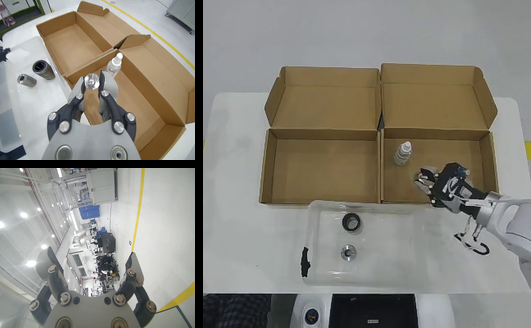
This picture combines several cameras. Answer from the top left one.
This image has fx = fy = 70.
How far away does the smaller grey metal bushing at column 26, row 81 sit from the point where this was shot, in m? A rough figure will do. 0.24
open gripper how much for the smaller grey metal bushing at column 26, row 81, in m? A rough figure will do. 0.04
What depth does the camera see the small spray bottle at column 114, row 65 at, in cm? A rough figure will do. 19
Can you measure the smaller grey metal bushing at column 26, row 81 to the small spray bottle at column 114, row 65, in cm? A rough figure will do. 30
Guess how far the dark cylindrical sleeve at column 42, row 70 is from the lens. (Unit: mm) 230
